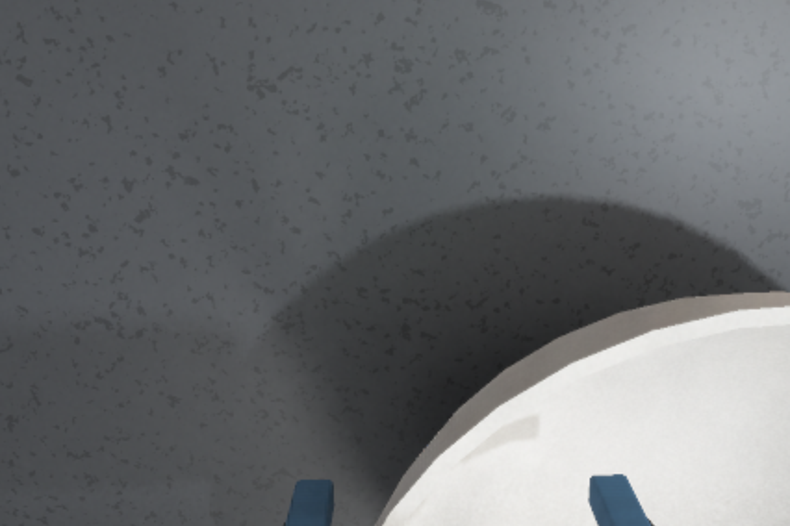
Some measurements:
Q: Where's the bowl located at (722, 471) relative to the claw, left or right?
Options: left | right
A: right
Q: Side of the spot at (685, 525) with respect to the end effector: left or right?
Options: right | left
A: right
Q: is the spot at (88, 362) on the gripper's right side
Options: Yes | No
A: No
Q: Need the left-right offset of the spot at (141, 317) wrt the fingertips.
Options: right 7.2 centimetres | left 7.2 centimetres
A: left 7.2 centimetres
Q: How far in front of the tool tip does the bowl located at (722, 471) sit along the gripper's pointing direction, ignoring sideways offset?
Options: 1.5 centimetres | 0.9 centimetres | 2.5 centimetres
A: 2.5 centimetres
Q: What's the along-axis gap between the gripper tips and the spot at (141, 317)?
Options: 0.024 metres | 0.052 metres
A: 0.024 metres
